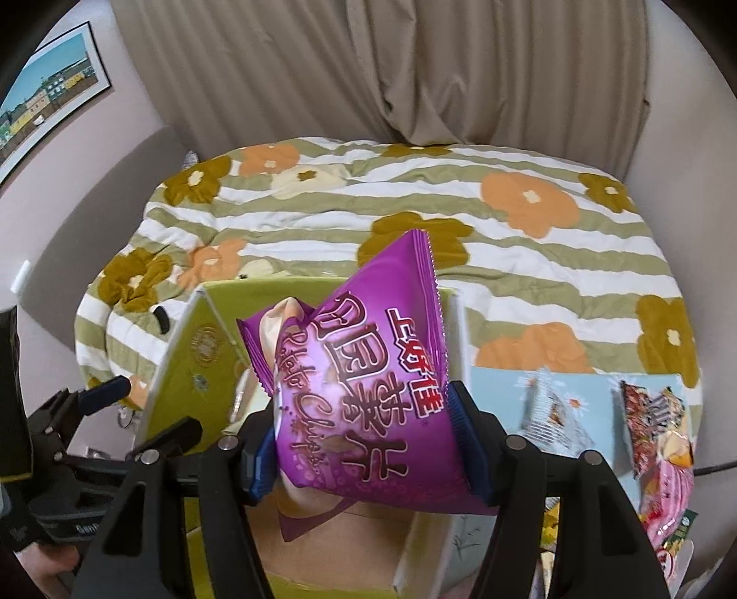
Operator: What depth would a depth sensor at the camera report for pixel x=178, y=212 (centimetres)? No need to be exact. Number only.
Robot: 76
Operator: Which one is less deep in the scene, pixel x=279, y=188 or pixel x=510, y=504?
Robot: pixel x=510, y=504
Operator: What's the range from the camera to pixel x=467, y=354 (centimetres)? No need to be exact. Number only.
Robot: 17
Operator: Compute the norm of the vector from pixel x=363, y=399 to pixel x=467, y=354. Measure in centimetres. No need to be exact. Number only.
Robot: 11
